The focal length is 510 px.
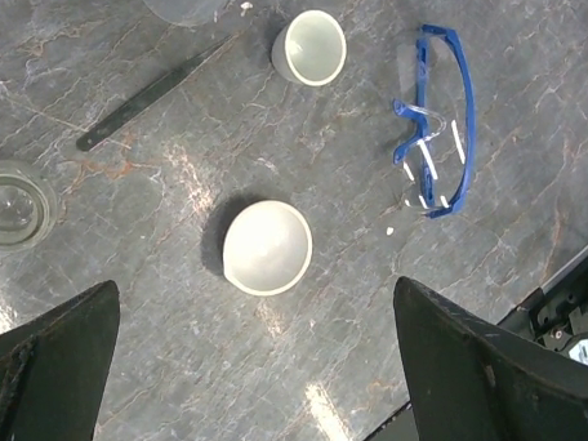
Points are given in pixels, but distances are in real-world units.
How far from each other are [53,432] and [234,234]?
23.7 cm

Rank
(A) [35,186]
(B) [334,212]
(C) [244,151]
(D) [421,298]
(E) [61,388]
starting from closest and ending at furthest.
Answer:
(E) [61,388] < (D) [421,298] < (A) [35,186] < (C) [244,151] < (B) [334,212]

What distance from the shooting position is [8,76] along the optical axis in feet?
0.898

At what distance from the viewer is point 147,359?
33.2 cm

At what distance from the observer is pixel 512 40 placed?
0.455m

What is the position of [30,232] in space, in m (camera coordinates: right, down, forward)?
(-0.131, 0.006, 0.242)

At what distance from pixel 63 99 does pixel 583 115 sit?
18.81 inches

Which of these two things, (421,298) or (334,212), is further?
(334,212)

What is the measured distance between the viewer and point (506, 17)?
1.470 feet

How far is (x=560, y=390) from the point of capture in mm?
71

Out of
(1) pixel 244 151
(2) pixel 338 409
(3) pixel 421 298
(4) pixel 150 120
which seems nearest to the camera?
(3) pixel 421 298

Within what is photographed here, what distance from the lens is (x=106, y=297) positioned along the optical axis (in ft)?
0.434

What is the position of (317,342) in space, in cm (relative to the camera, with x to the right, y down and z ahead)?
(1.8, 9.5, 39.6)

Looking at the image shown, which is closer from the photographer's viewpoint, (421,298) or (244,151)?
(421,298)

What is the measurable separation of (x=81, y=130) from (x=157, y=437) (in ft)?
0.700

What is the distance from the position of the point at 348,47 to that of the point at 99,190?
20.7 centimetres

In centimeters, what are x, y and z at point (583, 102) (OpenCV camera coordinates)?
(28.3, -11.6, 51.1)

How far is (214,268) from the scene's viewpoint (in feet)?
1.141

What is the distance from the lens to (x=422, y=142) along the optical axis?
418 millimetres

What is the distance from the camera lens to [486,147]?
455 millimetres

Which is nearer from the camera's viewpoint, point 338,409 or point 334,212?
point 334,212

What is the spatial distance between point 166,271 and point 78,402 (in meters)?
0.223
